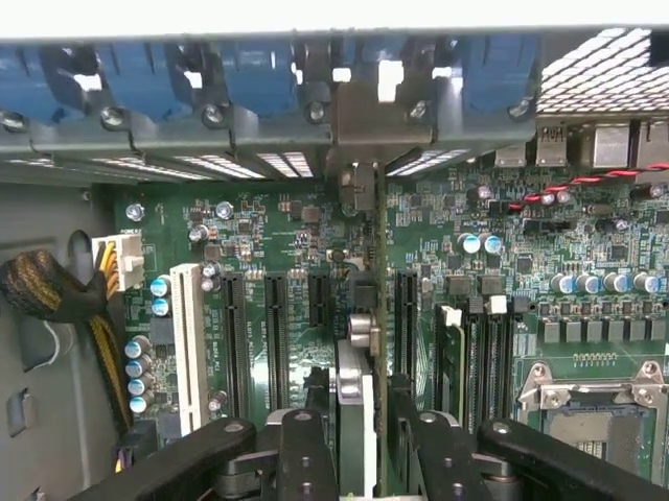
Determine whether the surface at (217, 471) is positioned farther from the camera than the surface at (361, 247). No
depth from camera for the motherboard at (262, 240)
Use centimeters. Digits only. 19.4
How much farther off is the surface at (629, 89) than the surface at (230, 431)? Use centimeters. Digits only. 2.7
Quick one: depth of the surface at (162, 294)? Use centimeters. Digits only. 18.9
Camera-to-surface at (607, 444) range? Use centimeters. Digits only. 20.7
